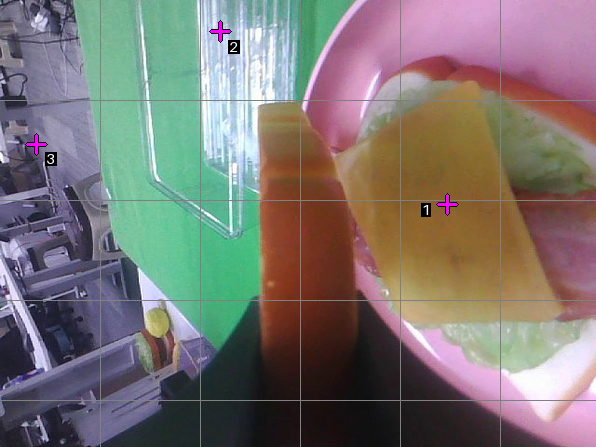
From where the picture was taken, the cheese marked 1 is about sixteen centimetres away.
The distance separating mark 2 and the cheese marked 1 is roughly twenty-four centimetres.
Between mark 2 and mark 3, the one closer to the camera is mark 2.
